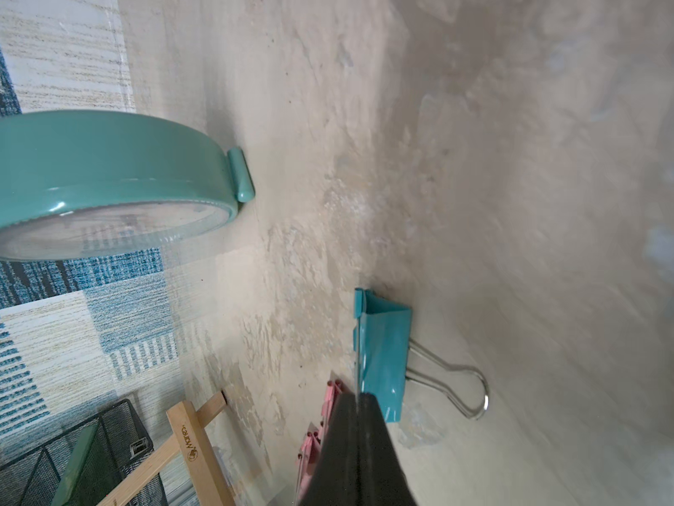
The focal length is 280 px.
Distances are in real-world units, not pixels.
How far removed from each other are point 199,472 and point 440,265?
0.36 metres

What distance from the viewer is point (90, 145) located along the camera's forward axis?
130mm

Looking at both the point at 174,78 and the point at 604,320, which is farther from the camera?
the point at 174,78

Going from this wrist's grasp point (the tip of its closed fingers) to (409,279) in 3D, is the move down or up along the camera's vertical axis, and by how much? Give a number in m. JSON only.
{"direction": "up", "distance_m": 0.040}

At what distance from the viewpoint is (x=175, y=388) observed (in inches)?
25.78

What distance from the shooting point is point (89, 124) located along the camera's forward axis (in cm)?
13.0

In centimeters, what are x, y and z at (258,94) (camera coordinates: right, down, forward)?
(-4.5, -8.5, 16.7)

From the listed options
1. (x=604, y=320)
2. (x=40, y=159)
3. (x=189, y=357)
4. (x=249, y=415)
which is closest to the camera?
(x=604, y=320)

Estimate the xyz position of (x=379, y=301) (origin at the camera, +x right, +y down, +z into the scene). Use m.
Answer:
(0.020, 0.020, 0.128)

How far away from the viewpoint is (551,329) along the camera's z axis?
0.263 feet

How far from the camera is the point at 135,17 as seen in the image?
0.30m

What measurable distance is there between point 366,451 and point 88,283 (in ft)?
1.84

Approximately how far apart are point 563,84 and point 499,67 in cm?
1.7

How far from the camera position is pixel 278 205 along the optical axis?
18.0cm

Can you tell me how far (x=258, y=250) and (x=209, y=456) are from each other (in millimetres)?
263

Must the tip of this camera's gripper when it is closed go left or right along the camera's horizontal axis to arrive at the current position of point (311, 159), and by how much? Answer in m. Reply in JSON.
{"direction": "left", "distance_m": 0.020}

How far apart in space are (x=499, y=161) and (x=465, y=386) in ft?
0.26

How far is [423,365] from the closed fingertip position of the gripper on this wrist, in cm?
4.0

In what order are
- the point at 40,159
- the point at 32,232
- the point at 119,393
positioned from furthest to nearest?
1. the point at 119,393
2. the point at 32,232
3. the point at 40,159

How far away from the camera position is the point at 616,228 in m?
0.07

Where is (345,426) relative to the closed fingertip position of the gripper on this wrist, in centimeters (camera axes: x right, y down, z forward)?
(-0.5, -0.5, -1.7)

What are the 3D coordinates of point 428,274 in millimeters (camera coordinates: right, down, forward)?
(36, 8, 108)

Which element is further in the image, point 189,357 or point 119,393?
point 119,393

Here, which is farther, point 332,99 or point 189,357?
point 189,357

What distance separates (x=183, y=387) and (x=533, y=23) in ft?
2.61

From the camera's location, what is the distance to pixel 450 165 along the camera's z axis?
0.09 m

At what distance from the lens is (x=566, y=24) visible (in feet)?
0.21
